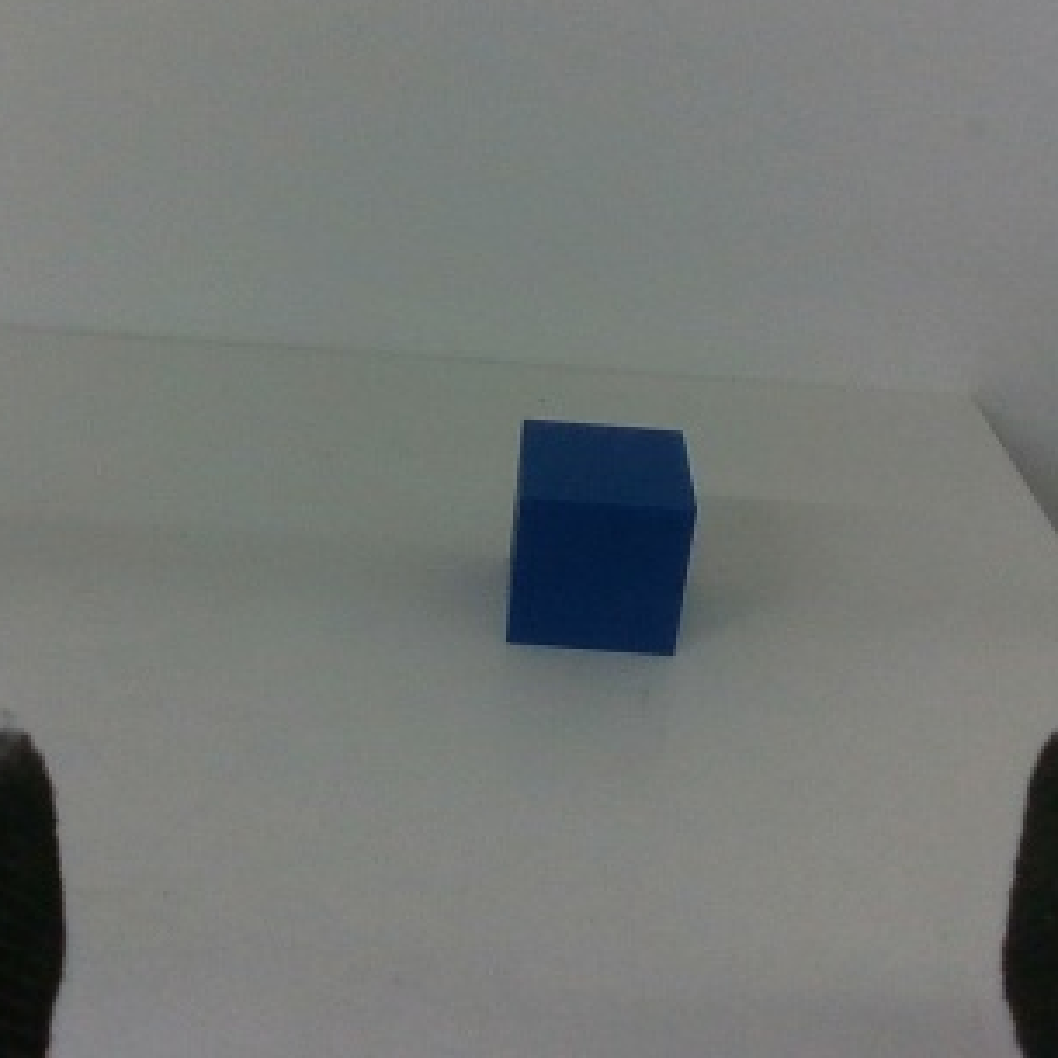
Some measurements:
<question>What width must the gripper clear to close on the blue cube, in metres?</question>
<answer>approx. 0.049 meters</answer>
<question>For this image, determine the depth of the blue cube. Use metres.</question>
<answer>approx. 0.441 meters</answer>
